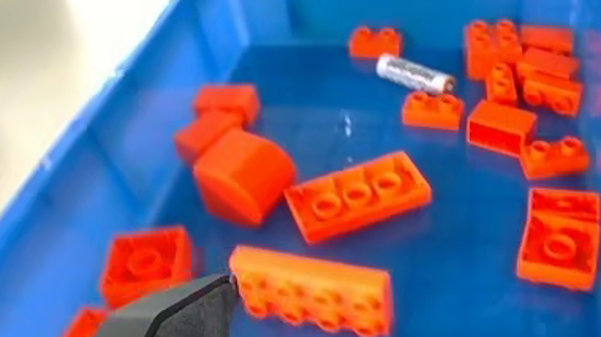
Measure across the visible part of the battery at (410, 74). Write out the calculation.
True size ≈ 4.5 cm
Endpoints: (377, 62), (453, 91)
Size in pixels = √((453 - 377)² + (91 - 62)²) = 81 px
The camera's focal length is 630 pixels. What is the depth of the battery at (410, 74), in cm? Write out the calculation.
Distance from the camera = focal length · true size / size in pixels = 630 · 4.5 / 81 = 35.0 cm
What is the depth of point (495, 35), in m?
0.344
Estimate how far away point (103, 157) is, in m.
0.252
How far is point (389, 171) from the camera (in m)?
0.286
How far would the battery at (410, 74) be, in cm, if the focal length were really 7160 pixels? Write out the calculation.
Distance from the camera = focal length · true size / size in pixels = 7160 · 4.5 / 81 = 397.8 cm
